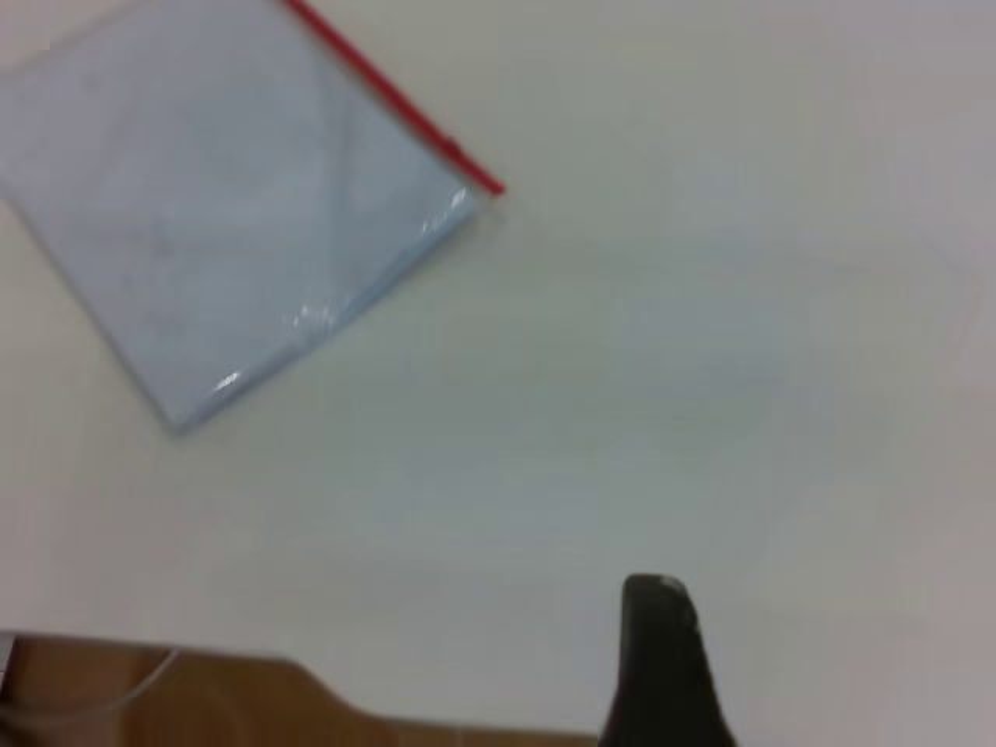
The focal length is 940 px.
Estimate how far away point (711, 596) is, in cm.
46.6
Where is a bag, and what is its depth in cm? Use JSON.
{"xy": [234, 204], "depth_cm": 58.9}
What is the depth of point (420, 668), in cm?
46.6
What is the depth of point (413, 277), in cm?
55.7
